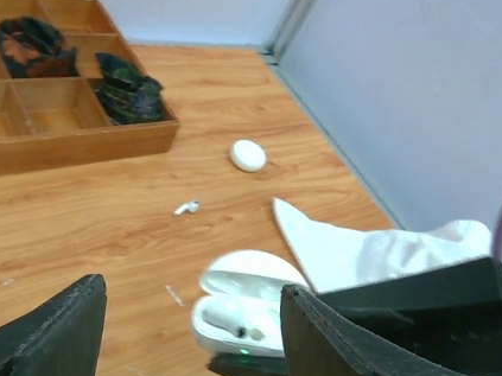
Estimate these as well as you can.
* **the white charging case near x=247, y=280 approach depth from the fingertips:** 0.029 m.
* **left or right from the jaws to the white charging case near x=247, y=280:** Right.
